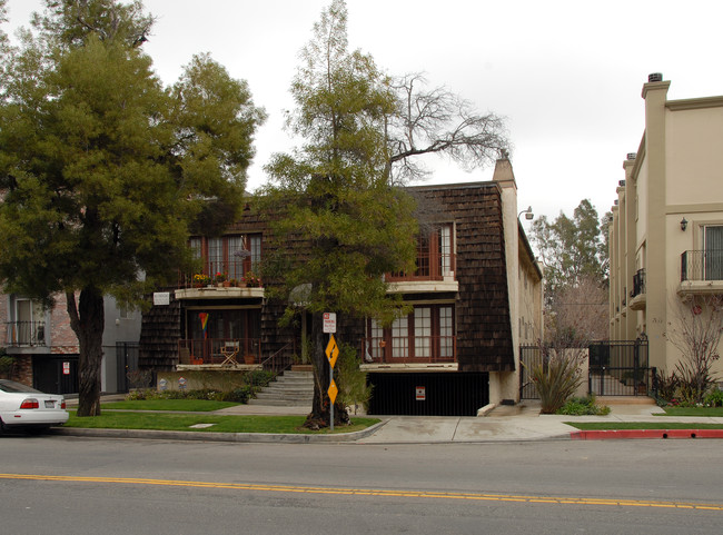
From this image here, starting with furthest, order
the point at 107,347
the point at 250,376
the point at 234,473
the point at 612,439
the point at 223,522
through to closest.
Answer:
the point at 107,347 > the point at 250,376 > the point at 612,439 > the point at 234,473 > the point at 223,522

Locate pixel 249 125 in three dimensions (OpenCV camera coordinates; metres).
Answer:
(-2.99, -3.81, 18.59)

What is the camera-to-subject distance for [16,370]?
29.2 m

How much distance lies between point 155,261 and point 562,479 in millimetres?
11104

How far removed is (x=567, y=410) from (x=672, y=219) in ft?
25.1

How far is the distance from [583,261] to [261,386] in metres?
48.9

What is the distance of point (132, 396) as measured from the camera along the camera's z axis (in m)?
23.5

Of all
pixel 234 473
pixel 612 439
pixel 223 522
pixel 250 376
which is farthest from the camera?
pixel 250 376

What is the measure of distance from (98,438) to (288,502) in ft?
28.2

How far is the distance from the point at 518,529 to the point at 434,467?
12.9 feet

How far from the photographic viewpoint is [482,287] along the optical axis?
819 inches

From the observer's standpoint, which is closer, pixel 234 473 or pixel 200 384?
pixel 234 473

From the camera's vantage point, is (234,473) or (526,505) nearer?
(526,505)

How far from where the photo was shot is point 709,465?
10.6 metres

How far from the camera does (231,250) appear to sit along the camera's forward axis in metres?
24.2

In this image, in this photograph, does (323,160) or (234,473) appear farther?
(323,160)

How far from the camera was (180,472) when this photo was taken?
10523 millimetres

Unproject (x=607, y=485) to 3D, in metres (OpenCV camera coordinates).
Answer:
(3.23, 2.85, 9.09)

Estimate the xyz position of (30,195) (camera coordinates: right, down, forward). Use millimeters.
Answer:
(-7185, -1570, 15078)

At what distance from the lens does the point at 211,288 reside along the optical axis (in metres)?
23.0

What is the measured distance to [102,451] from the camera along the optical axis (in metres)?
13.1

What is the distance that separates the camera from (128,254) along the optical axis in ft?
54.4

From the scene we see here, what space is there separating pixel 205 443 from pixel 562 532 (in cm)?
941
